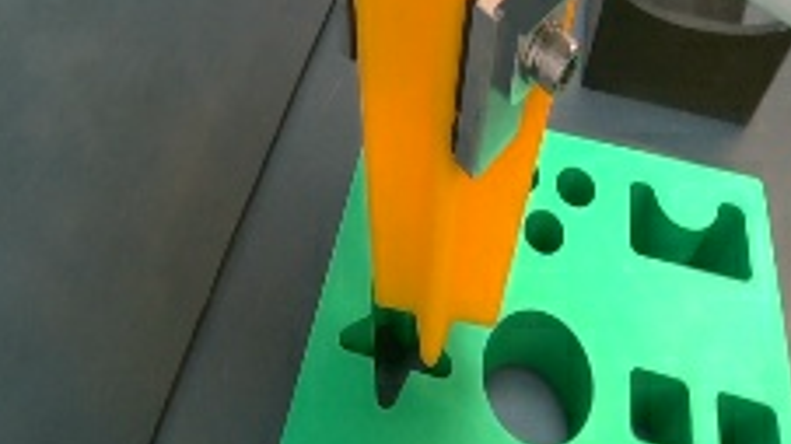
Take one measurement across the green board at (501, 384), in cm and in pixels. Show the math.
Physical size ≈ 23.3 cm
Opposite edges: (299, 384), (789, 384)
Apparent size = 789 − 299 = 490 px
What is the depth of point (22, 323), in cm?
26.3
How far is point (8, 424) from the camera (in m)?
0.25
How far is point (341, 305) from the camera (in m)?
0.28
